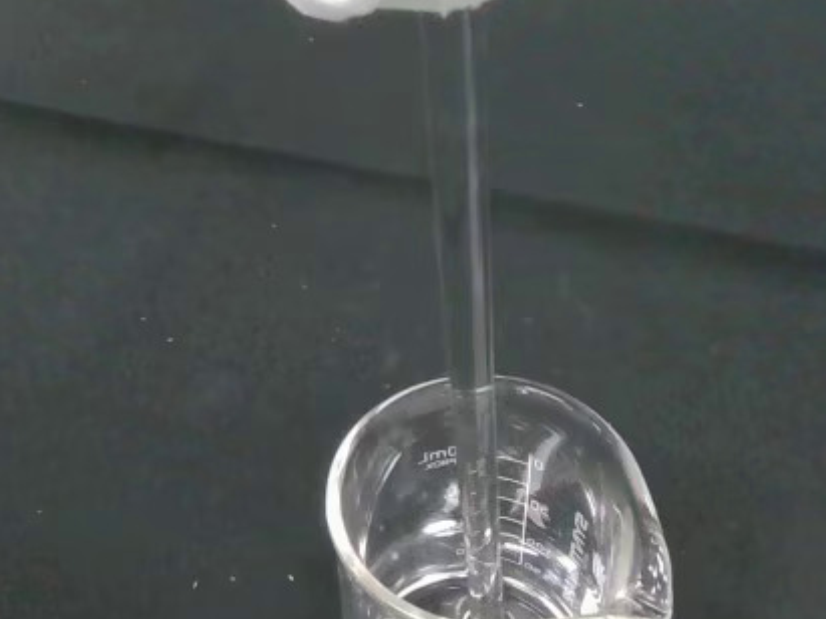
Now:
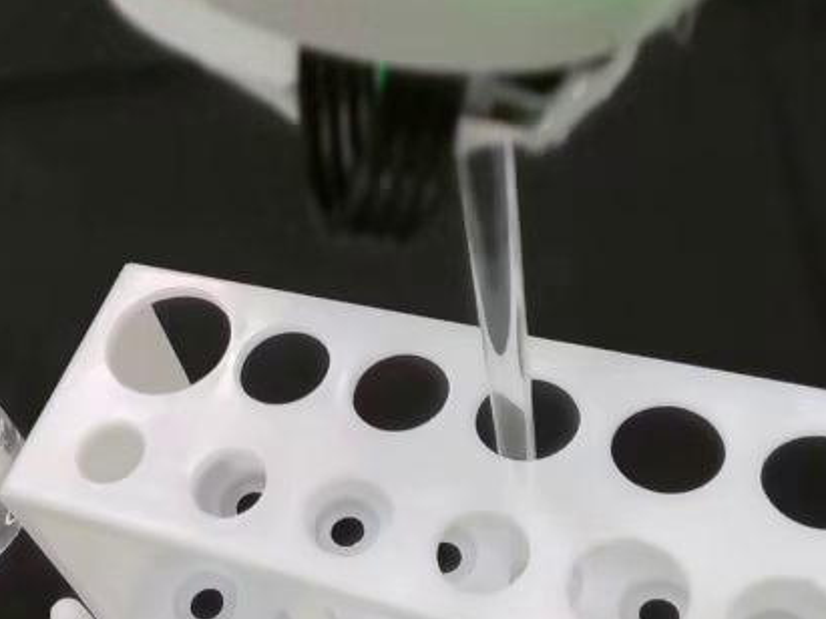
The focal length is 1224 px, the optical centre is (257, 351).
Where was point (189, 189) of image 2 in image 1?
[793, 405]
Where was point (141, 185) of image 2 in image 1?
[730, 380]
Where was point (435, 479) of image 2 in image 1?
out of view
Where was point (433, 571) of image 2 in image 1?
out of view
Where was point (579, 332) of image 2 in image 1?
out of view
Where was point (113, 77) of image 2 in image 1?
[696, 238]
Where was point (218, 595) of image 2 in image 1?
out of view
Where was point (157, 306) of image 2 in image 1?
out of view
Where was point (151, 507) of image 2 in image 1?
out of view
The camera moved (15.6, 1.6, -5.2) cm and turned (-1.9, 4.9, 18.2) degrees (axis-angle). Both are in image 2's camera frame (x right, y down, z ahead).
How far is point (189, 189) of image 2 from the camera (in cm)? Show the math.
Same point in image 1: (793, 405)
Lens distortion: small
Without the rotation = (793, 405) rotated by (1.9, -4.9, -18.2) degrees = (659, 215)
Shift in x = 659 - 189 = 470 px
Pixels from centre = 659 - 257 = 402 px
Depth = (focal length · move right - pixels from centre · move ahead) / shift = (1224 · 15.6 - 402 · (-5.2)) / 470 = (19094.4 - (-2090.4)) / 470 = 21184.8 / 470 = 45.1 cm
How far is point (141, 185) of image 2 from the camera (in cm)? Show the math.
Same point in image 1: (730, 380)
Lens distortion: small
Without the rotation = (730, 380) rotated by (1.9, -4.9, -18.2) degrees = (595, 211)
Shift in x = 595 - 141 = 454 px
Pixels from centre = 595 - 257 = 338 px
Depth = (focal length · move right - pixels from centre · move ahead) / shift = (1224 · 15.6 - 338 · (-5.2)) / 454 = (19094.4 - (-1757.6)) / 454 = 20852 / 454 = 45.9 cm
